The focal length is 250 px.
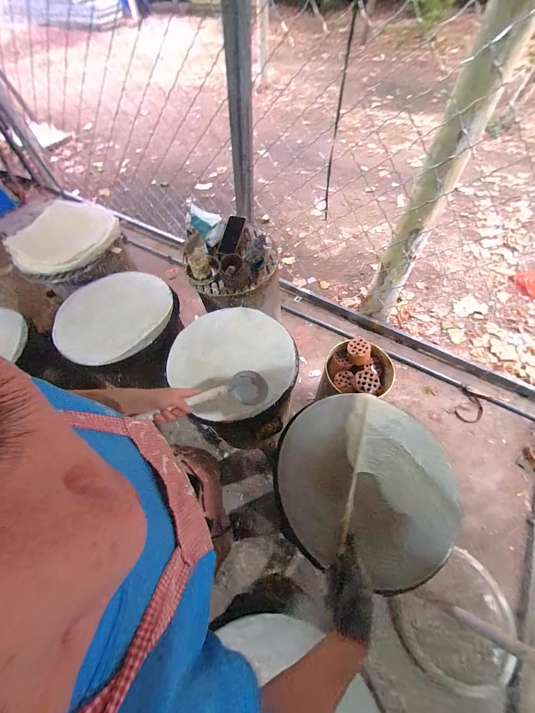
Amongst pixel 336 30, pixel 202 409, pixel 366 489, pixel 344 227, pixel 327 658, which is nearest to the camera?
pixel 327 658

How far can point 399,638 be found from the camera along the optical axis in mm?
1000

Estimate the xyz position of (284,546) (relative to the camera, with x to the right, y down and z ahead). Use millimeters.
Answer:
(77, 860, 1146)

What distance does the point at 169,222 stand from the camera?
2.385m

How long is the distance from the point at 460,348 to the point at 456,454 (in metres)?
0.696

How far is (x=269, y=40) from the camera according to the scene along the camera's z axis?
1.146 meters

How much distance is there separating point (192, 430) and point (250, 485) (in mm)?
443

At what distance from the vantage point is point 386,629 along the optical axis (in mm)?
1027

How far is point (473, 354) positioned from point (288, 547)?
1570 mm

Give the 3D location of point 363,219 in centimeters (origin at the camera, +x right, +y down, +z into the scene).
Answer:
(91.0, -130.5, 239.9)

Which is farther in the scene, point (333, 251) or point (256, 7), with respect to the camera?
point (333, 251)

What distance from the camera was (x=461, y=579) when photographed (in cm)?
105.7

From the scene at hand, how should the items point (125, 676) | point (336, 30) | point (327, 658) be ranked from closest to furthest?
1. point (125, 676)
2. point (327, 658)
3. point (336, 30)

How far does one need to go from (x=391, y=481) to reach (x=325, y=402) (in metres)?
0.223

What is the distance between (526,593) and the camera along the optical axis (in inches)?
42.30

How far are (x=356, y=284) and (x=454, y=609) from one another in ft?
6.108

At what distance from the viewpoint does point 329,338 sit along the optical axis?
1.694 metres

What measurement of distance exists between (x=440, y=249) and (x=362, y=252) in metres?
0.655

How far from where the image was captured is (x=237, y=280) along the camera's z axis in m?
0.900

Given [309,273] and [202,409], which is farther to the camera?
[309,273]

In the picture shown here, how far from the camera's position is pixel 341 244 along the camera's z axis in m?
2.241

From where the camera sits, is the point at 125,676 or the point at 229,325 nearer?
the point at 125,676

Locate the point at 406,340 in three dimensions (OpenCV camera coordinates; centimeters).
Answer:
(90.7, -10.5, 165.1)
